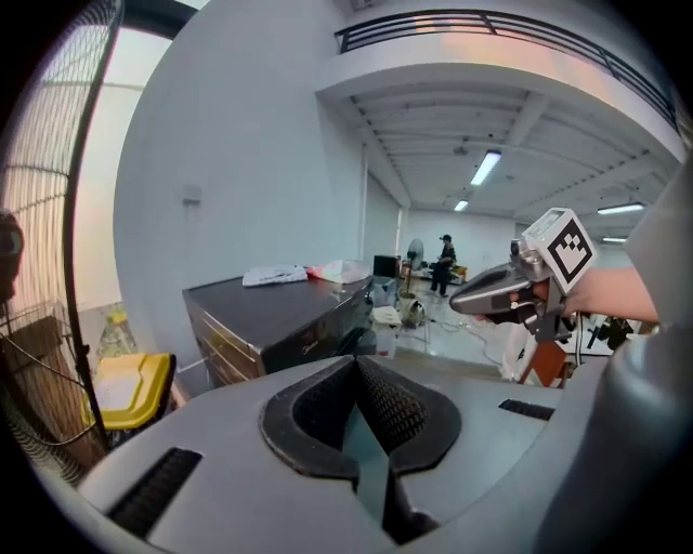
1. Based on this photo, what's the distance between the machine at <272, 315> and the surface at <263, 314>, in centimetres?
2.2 cm
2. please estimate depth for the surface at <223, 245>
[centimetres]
76.3 cm
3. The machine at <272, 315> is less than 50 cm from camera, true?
Yes
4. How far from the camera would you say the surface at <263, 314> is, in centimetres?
34.5 cm
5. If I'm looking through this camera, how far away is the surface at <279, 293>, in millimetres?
478 mm
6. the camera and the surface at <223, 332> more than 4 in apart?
Yes
